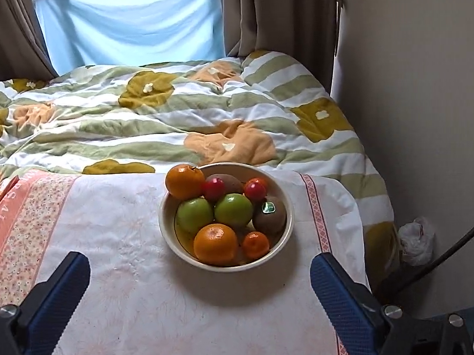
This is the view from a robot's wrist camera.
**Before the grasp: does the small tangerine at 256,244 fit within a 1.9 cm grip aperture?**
No

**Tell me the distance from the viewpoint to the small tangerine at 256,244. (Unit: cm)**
33.3 cm

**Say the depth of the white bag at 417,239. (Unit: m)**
0.582 m

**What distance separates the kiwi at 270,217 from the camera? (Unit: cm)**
35.5 cm

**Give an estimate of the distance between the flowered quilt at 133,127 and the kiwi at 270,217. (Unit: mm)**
682 mm

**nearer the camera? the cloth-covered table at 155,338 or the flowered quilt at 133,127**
The cloth-covered table

